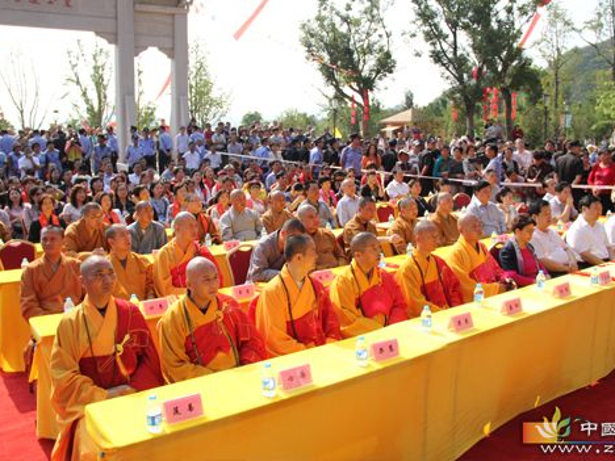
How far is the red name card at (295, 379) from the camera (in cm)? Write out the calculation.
Edge pixels: (278, 382), (311, 373)
Physical size ≈ 13.5 cm
Size in pixels = √((311 − 278)² + (382 − 373)²) = 34 px
Focal length ≈ 600 px
Distance = focal length × physical size / size in pixels = 600 × 13.5 / 34 = 238.2 cm
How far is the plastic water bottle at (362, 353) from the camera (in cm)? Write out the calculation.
Edge pixels: (360, 335), (363, 366)
Physical size ≈ 13.7 cm
Size in pixels = √((363 − 360)² + (366 − 335)²) = 31 px
Distance = focal length × physical size / size in pixels = 600 × 13.7 / 31 = 265.2 cm
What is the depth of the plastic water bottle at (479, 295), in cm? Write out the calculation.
Edge pixels: (478, 282), (478, 304)
Physical size ≈ 13.4 cm
Size in pixels = 304 − 282 = 22 px
Distance = focal length × physical size / size in pixels = 600 × 13.4 / 22 = 365.5 cm
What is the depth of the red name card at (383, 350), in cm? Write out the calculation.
Edge pixels: (370, 353), (399, 347)
Physical size ≈ 13.0 cm
Size in pixels = √((399 − 370)² + (353 − 347)²) = 30 px
Distance = focal length × physical size / size in pixels = 600 × 13.0 / 30 = 260.0 cm
